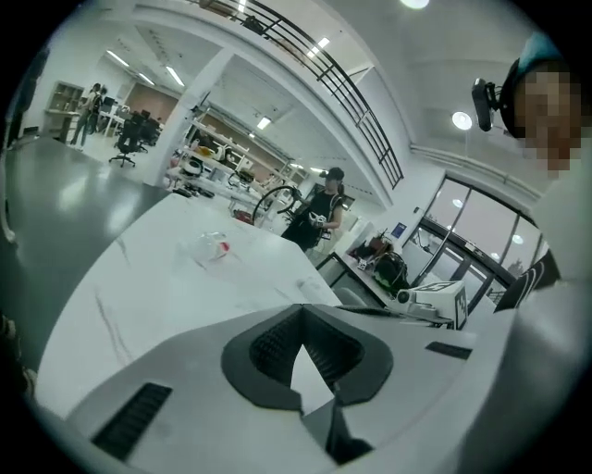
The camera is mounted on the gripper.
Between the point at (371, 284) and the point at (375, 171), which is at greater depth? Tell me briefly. The point at (375, 171).
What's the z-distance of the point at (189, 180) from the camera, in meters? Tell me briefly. Roughly 1.75 metres.
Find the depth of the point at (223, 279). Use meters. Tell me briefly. Close to 0.29 metres.
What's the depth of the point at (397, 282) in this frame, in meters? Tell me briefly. 1.14 metres or so.
